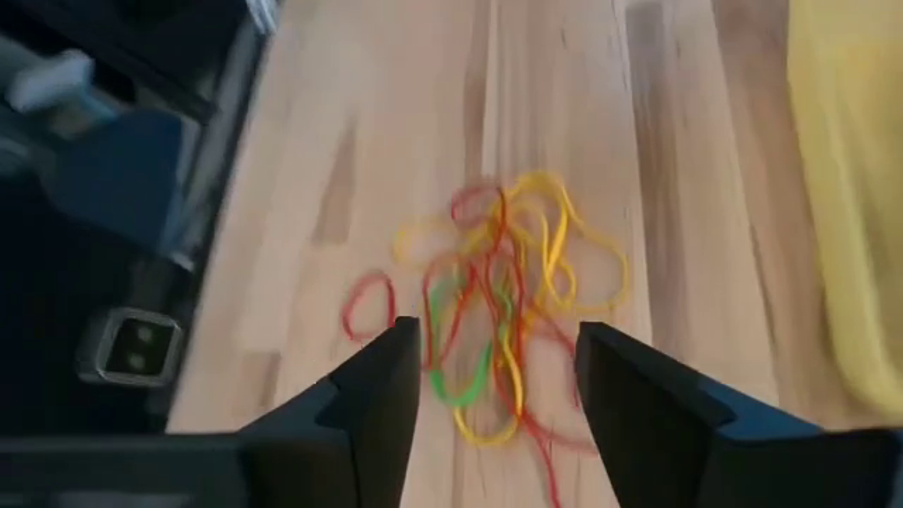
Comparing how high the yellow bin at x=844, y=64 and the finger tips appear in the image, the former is higher.
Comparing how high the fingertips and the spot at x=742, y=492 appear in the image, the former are higher.
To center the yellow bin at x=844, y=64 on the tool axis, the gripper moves 16.4 centimeters right and 6.5 centimeters up.
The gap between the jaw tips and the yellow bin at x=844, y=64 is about 21.8 centimeters.
